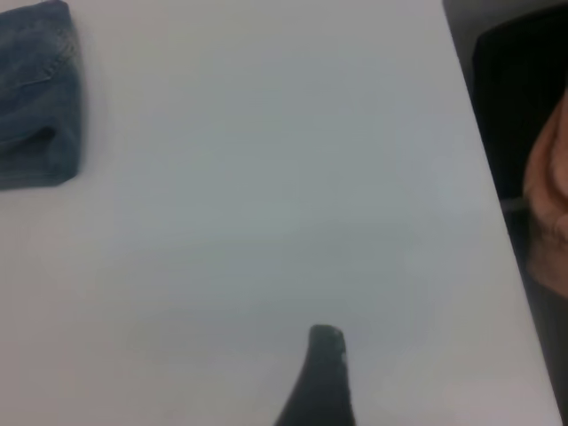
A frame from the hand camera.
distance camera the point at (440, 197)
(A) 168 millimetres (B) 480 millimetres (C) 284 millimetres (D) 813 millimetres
B
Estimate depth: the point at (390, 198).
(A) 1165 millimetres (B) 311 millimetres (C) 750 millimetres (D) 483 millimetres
D
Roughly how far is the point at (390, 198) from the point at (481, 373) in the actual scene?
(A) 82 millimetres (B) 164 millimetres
B
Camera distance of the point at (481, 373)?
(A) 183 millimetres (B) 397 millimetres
B
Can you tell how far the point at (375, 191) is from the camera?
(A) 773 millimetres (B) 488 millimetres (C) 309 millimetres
B
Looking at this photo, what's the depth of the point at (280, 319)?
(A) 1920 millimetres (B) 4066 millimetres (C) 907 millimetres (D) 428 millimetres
D
